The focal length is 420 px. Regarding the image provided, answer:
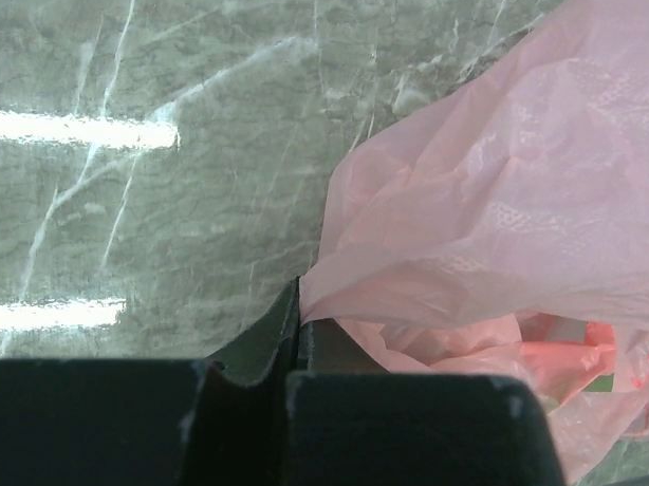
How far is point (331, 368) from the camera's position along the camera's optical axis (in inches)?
2.97

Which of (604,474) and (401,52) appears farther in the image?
(604,474)

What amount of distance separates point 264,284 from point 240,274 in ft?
0.049

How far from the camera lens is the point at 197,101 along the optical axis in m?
0.209

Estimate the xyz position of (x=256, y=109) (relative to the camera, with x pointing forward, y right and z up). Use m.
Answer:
(0.218, -0.036, 0.071)

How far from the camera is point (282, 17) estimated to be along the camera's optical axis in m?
0.217

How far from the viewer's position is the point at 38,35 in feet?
0.607

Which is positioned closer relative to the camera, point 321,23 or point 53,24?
point 53,24

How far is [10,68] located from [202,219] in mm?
107

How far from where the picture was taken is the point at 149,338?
0.215 meters

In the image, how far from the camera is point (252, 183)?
0.222 meters

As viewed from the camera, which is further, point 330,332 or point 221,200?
point 221,200

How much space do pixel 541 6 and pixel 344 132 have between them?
0.533ft

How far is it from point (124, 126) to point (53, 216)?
0.055m

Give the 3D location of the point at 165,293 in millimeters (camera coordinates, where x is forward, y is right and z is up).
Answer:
(215, -83, -26)

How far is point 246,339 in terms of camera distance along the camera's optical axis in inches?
3.59

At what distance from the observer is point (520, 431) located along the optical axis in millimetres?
31

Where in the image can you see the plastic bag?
(493,198)
